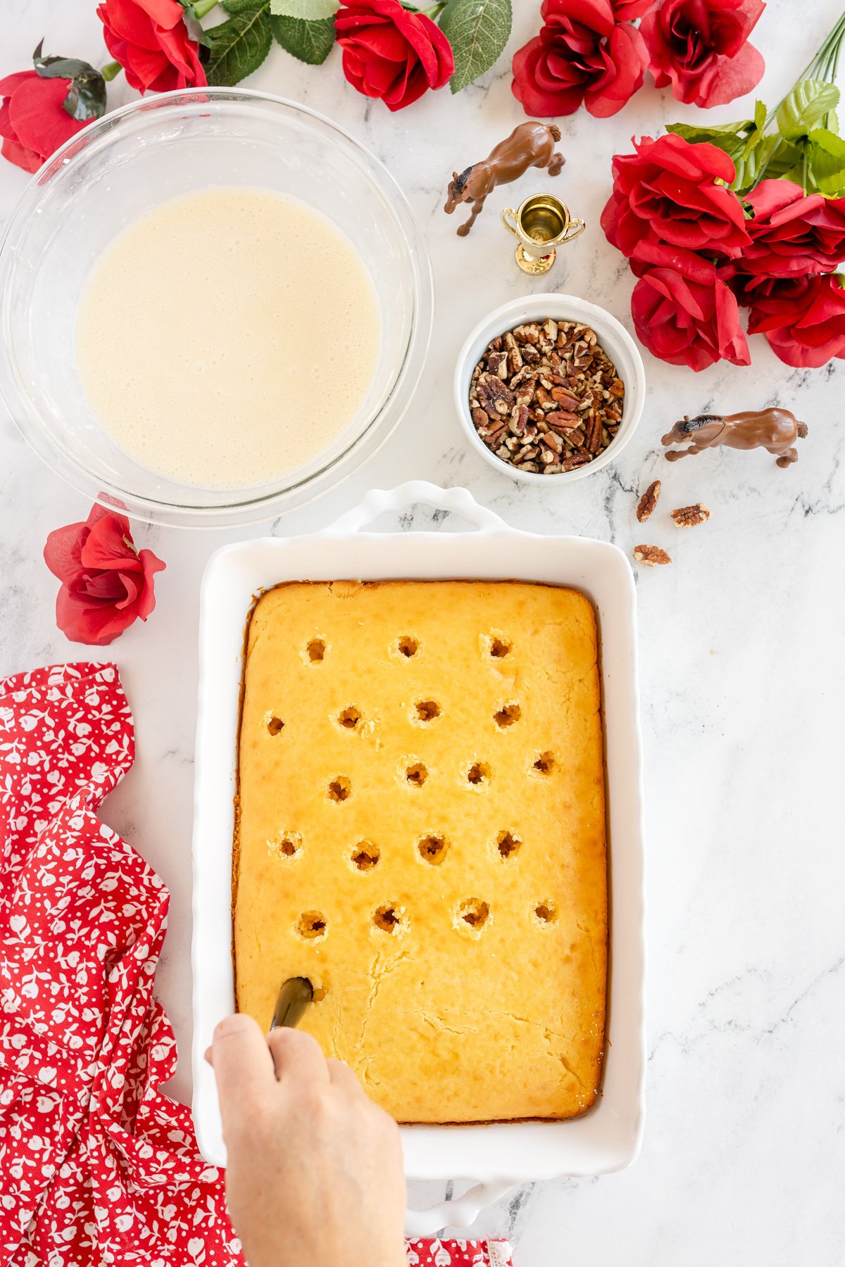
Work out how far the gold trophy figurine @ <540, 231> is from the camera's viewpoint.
Somewhere near 84.2cm.
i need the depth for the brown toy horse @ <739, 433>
About 80.9cm from the camera.
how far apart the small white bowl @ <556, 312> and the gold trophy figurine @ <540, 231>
They're about 6.3cm apart.
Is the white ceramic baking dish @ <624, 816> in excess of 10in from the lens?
yep
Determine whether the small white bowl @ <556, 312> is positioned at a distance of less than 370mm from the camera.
nope
